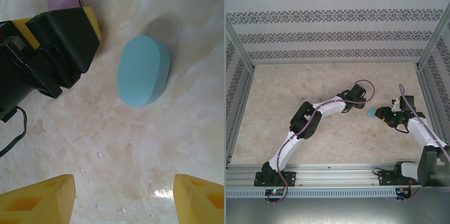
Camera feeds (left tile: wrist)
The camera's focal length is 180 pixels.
Work out how much the end effector should move sideways and vertically to point at the blue case at (142, 70). Use a full sentence.
Relative to where the gripper currently aims, the blue case at (142, 70) lies 0.015 m to the right and 0.039 m up.
How much approach distance remains between the fingertips and the blue case at (142, 70)? Use a full sentence.
Along where the gripper points, the separation between its tips and the blue case at (142, 70) is 0.081 m.
